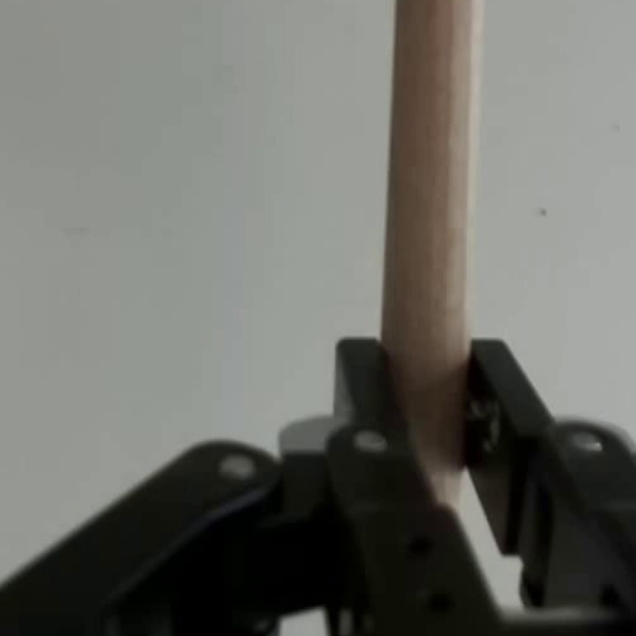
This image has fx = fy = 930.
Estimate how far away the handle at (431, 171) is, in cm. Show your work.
Real size ≈ 1.3 cm
Endpoints: (388, 170), (475, 173)
Apparent size = √((475 − 388)² + (173 − 170)²) = 87 px
Depth = focal length × real size ÷ apparent size = 930 × 1.3 ÷ 87 = 13.9 cm
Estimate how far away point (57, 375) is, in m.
0.23
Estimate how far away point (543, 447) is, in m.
0.13
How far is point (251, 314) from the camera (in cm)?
22.2
